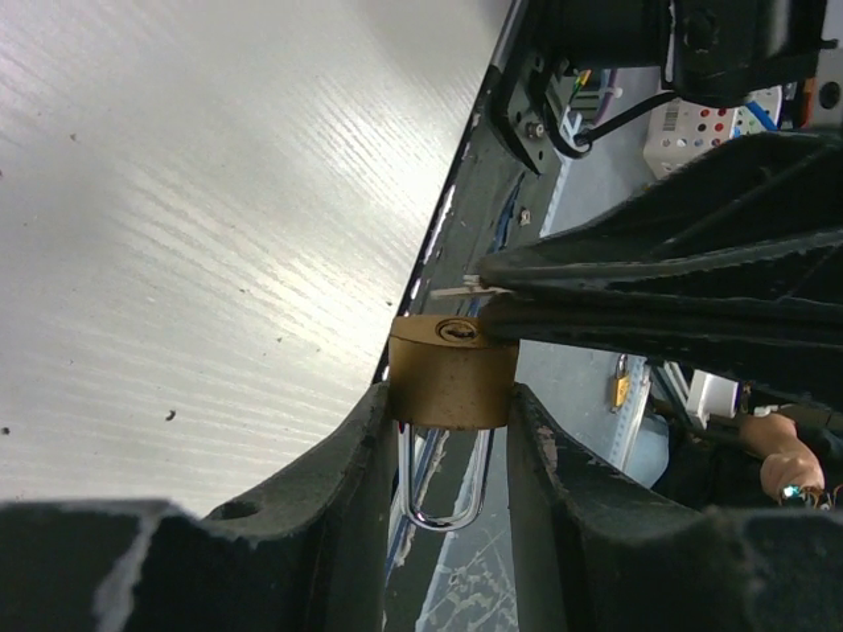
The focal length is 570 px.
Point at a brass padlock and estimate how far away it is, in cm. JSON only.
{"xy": [451, 364], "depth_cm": 12.7}
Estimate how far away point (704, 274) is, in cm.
10.3
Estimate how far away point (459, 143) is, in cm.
31.0
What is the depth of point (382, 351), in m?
0.285
